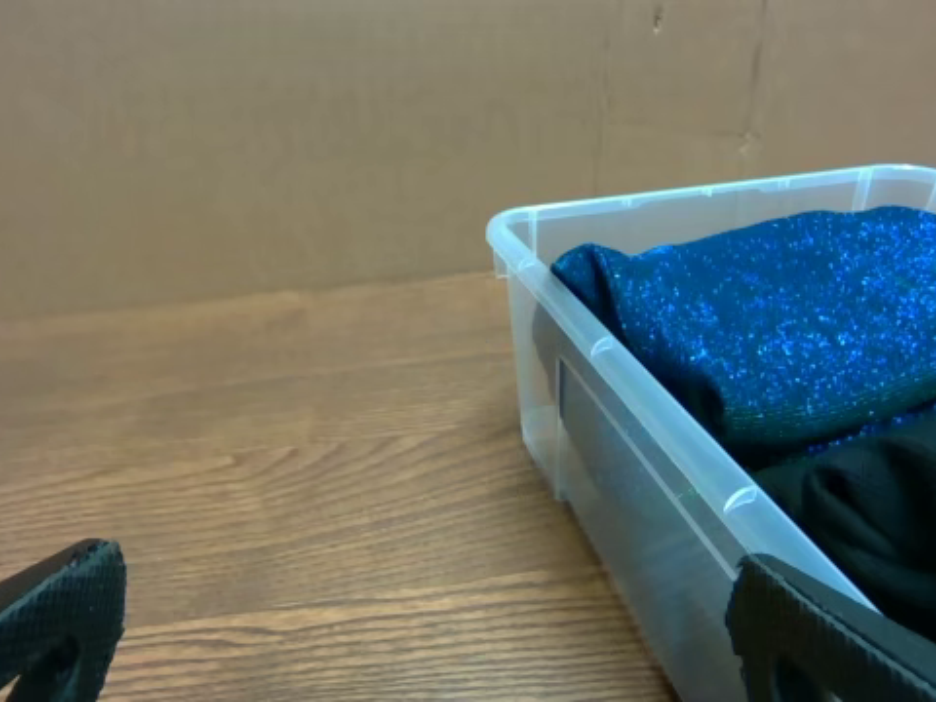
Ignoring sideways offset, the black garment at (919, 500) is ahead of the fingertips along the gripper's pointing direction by 48 millimeters.
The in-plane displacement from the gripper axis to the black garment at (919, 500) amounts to 118 millimeters right and 25 millimeters down.
